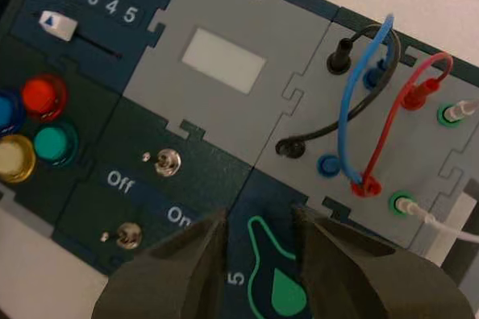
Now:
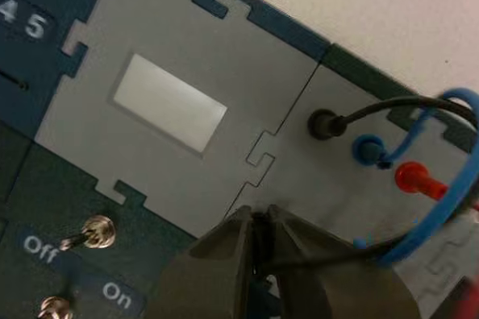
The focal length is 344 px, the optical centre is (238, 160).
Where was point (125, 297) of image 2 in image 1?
[185, 219]
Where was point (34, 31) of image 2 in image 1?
[129, 18]
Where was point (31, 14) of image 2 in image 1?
[128, 7]
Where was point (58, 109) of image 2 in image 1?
[141, 71]
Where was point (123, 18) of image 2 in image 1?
[191, 4]
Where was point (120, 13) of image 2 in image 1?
[189, 1]
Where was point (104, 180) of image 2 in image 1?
[173, 121]
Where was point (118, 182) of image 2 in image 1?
[184, 121]
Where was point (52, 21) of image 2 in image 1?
[141, 10]
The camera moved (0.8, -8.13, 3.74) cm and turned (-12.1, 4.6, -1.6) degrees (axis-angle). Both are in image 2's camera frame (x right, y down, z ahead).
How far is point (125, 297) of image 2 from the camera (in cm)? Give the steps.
Same point in image 1: (185, 219)
Lens distortion: small
Corrected for the turn = (185, 219) rotated by (12.1, -4.6, 1.6) degrees = (156, 144)
Shift in y = 144 - 297 = -153 px
Pixels from centre = 144 - 160 = -16 px
Depth = (focal length × move down - pixels from centre × move ahead) / shift = (344 × (-8.13) - (-16) × 3.74) / (-153) = (-2796.72 - (-59.84)) / (-153) = -2736.88 / (-153) = 17.9 cm
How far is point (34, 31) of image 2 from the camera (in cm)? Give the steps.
Same point in image 1: (129, 18)
Lens distortion: small
Corrected for the turn = (129, 18) rotated by (12.1, -4.6, 1.6) degrees = (87, -87)
Shift in y = -87 - 31 = -118 px
Pixels from centre = -87 - 160 = -247 px
Depth = (focal length × move down - pixels from centre × move ahead) / shift = (344 × (-8.13) - (-247) × 3.74) / (-118) = (-2796.72 - (-923.78)) / (-118) = -1872.94 / (-118) = 15.9 cm
